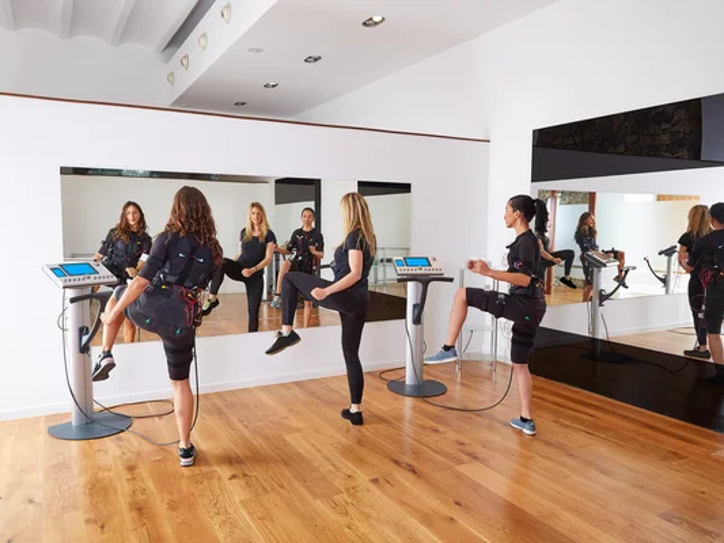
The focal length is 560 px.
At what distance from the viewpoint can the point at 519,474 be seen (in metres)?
3.00

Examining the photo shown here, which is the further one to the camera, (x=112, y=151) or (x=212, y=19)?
(x=212, y=19)

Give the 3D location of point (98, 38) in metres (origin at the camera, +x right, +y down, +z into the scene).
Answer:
(-3.58, -3.16, 7.48)

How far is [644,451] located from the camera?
132 inches

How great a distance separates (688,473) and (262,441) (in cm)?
238

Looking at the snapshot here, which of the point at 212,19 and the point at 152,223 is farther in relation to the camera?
the point at 212,19

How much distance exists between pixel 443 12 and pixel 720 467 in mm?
3927

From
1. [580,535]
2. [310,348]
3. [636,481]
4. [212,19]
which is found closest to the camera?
[580,535]

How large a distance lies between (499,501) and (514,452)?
0.63 meters

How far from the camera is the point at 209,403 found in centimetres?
406

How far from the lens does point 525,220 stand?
3.44 meters

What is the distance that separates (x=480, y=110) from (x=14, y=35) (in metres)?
5.89

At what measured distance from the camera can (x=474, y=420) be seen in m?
3.81

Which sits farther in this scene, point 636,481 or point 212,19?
point 212,19

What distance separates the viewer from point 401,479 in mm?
2896

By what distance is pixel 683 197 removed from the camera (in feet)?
12.6

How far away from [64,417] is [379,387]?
230 cm

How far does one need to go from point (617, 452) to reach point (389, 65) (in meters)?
4.75

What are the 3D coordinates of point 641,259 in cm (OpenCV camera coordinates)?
(206, -8, 417)

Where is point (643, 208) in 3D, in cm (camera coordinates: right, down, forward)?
(204, -46, 412)

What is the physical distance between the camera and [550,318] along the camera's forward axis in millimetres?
4931

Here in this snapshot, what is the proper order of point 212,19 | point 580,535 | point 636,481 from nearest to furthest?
point 580,535 < point 636,481 < point 212,19

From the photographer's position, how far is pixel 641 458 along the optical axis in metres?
3.25
